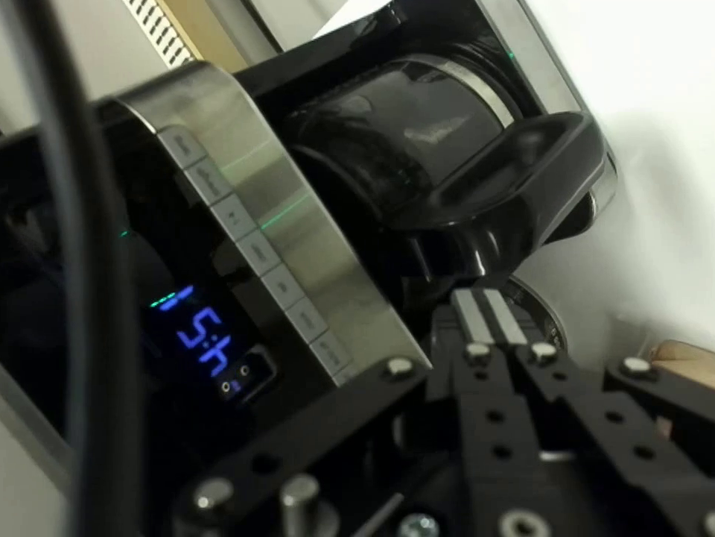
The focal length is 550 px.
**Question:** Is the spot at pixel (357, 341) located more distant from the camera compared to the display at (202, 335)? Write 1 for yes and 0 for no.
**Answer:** 1

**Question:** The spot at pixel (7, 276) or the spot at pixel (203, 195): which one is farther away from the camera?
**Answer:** spot at pixel (203, 195)

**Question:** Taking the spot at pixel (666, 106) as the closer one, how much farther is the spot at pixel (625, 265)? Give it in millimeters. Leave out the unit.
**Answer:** 72

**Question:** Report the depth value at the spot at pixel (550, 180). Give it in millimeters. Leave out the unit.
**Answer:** 255

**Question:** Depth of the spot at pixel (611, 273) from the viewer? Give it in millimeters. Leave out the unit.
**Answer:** 441

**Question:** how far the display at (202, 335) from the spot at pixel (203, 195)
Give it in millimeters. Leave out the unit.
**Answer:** 51

